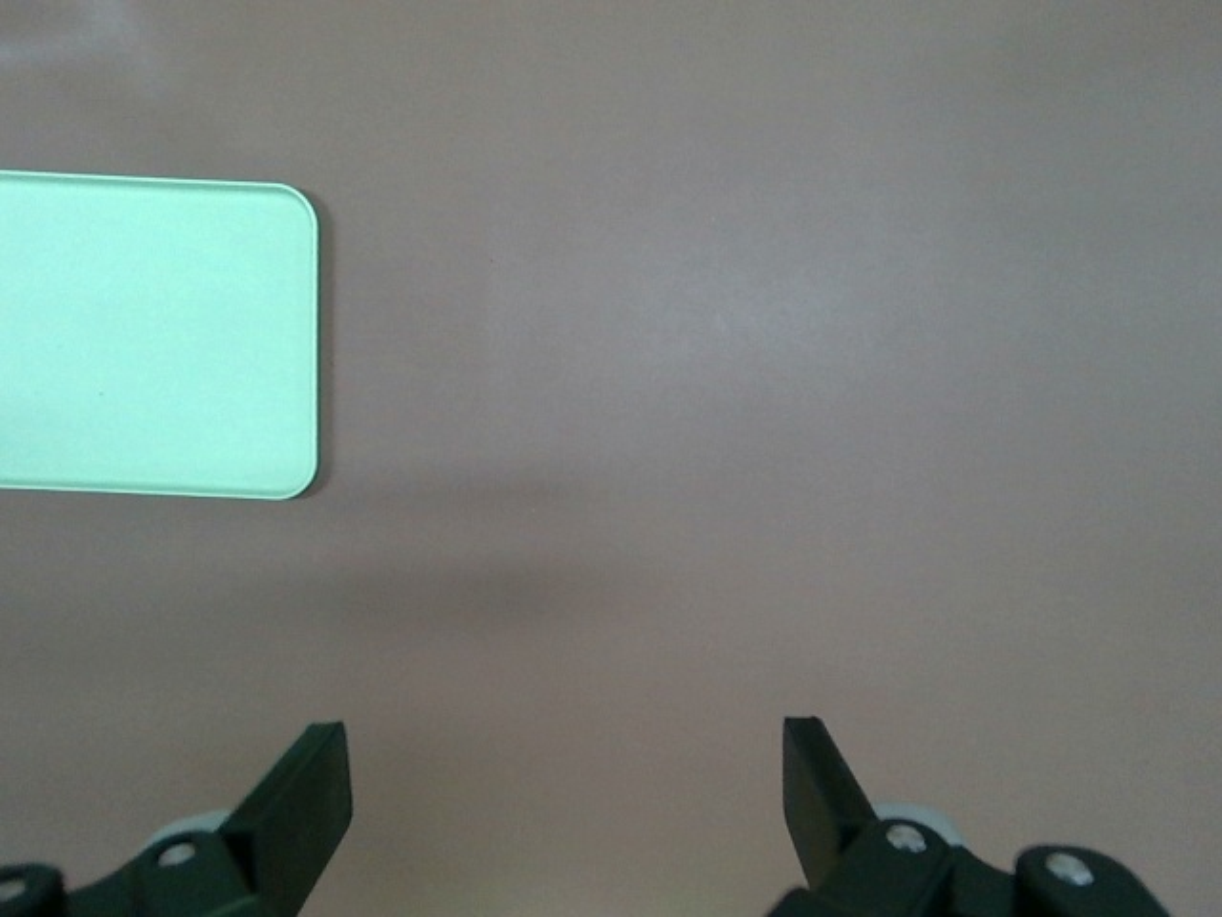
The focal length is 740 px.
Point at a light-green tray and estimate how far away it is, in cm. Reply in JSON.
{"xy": [159, 297], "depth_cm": 62.7}
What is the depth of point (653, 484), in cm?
64.6
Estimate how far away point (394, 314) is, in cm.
63.1
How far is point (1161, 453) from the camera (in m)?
0.64
